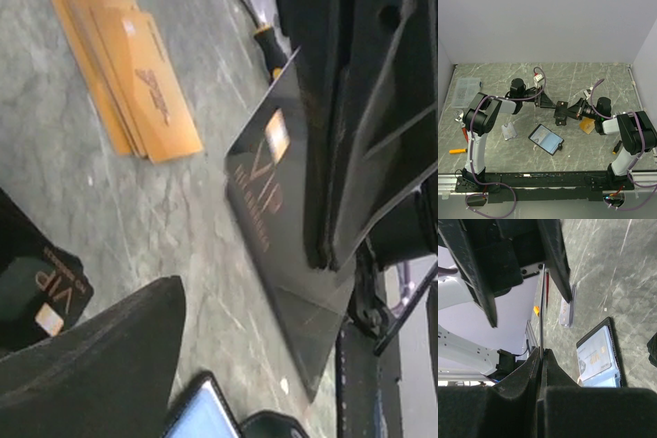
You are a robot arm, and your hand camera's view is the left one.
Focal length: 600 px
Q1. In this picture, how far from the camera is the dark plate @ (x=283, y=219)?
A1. About 15.9 cm.

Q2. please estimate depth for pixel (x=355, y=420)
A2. About 44.7 cm.

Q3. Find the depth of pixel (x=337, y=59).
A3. About 19.3 cm.

